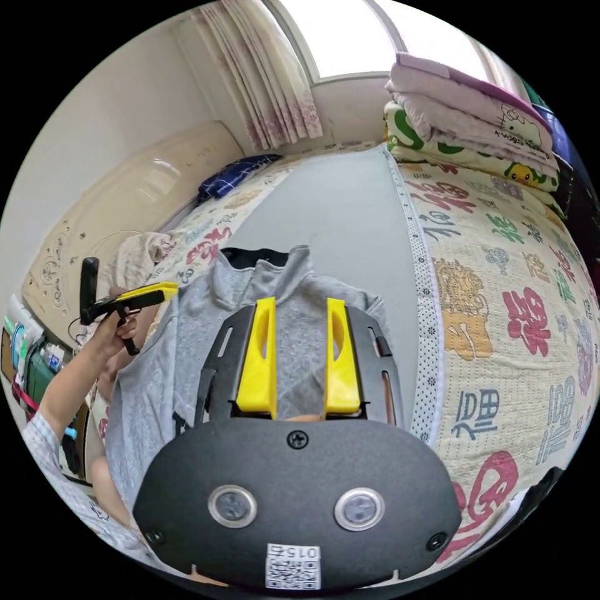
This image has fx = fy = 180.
Depth comparison of point (191, 359) and point (243, 154): the farther is point (243, 154).
Looking at point (398, 289) and point (191, 235), the camera sits closer to point (398, 289).
The z-distance from the camera to point (280, 233) is 42 cm.
Of point (252, 440) and point (269, 194), the shallower in depth is point (252, 440).
